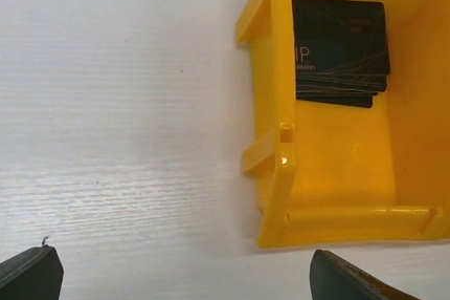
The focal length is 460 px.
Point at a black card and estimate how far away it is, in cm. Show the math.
Pixel: (339, 48)
Endpoints: (341, 0), (341, 105)
Size in the image = 105 − 0 = 105 px
Actual size ≈ 7.1 cm
Depth = focal length × actual size / size in the image = 460 × 7.1 / 105 = 31.1 cm
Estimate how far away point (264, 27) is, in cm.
26.2
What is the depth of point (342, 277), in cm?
11.4
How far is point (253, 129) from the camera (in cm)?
30.5
